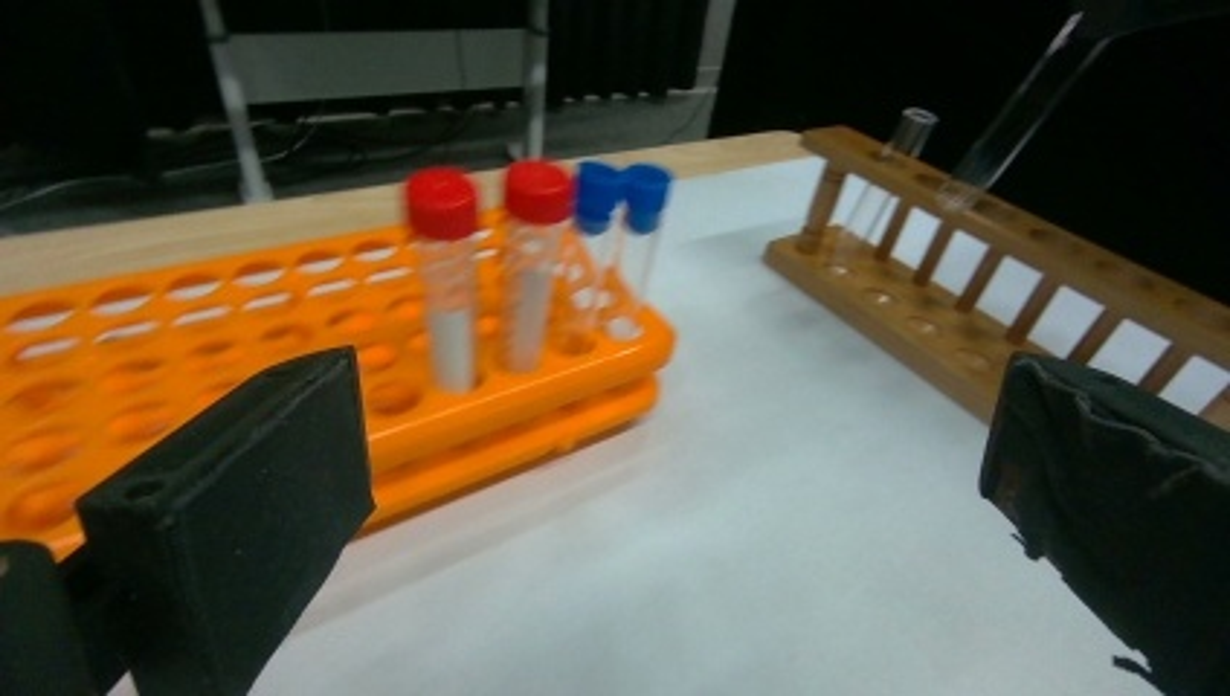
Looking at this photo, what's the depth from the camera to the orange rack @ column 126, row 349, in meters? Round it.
Approx. 0.21 m.
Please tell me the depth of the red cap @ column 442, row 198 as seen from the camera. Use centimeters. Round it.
Approx. 16 cm.
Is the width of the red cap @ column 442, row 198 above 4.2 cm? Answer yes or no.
No.
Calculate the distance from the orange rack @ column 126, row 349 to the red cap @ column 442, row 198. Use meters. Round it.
Approx. 0.13 m.
